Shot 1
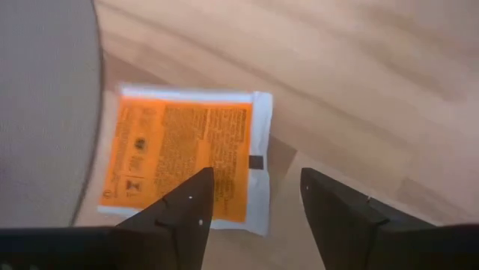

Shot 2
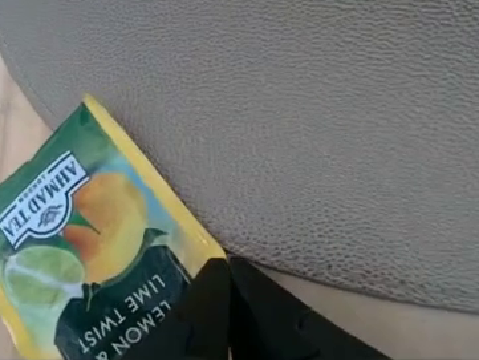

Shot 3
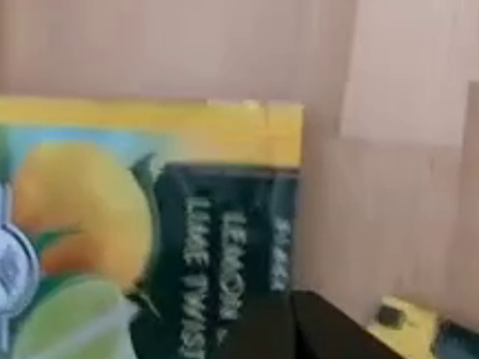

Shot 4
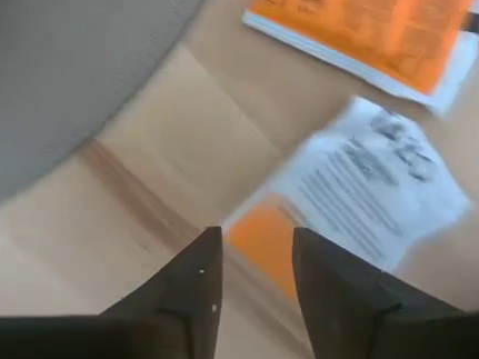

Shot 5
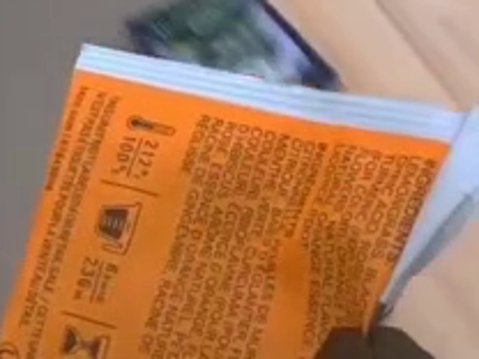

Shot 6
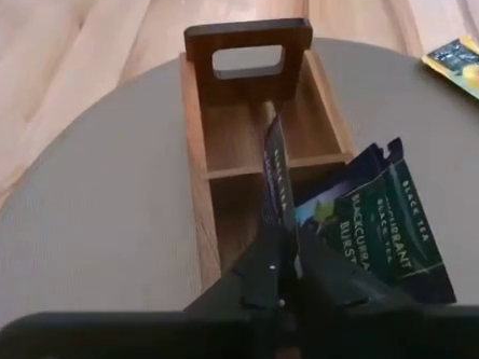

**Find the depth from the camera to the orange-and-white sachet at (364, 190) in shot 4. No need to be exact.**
138 millimetres

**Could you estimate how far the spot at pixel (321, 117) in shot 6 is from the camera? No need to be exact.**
180 millimetres

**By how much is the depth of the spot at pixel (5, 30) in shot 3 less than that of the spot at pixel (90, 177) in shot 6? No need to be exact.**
73 millimetres

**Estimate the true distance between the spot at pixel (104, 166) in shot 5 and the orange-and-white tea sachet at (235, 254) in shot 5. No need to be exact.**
28 millimetres

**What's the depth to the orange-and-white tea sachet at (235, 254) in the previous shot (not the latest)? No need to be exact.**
119 millimetres

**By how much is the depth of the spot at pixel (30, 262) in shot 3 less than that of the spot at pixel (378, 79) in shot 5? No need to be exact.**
199 millimetres

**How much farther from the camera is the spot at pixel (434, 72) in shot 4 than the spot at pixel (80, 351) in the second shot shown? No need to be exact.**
27 millimetres

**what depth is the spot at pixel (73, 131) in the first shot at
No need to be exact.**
130 millimetres

